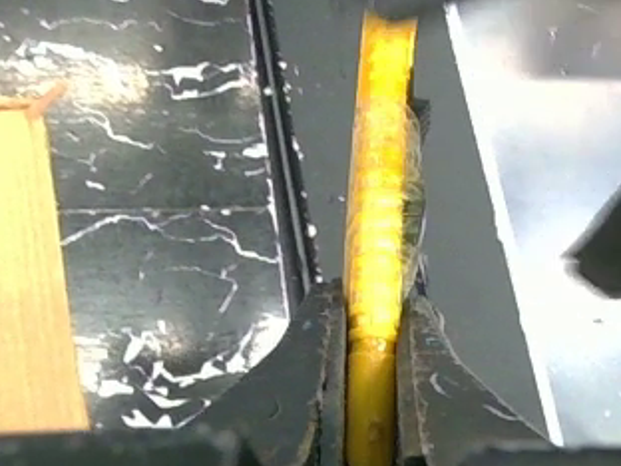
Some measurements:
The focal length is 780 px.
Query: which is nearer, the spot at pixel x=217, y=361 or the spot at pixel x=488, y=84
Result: The spot at pixel x=217, y=361.
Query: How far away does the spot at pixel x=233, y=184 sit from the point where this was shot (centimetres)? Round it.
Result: 42 centimeters.
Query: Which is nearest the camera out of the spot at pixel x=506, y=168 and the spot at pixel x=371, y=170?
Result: The spot at pixel x=371, y=170.
